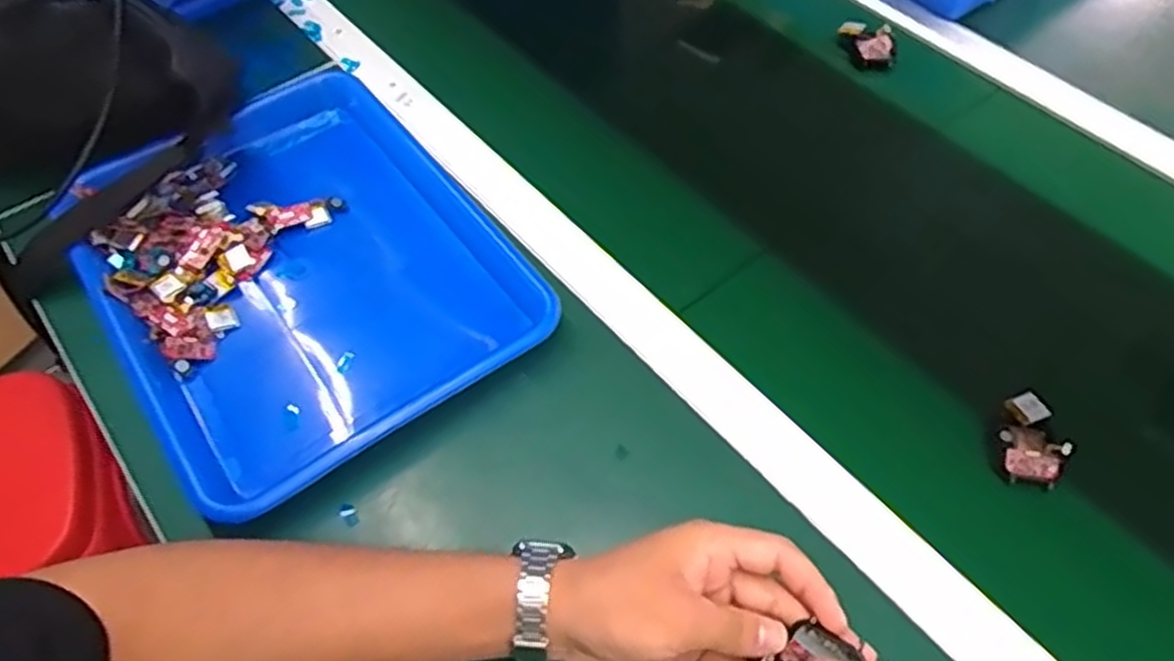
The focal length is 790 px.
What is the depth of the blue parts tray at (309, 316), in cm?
55.5
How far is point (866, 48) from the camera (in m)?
0.711
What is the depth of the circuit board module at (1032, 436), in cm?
48.9
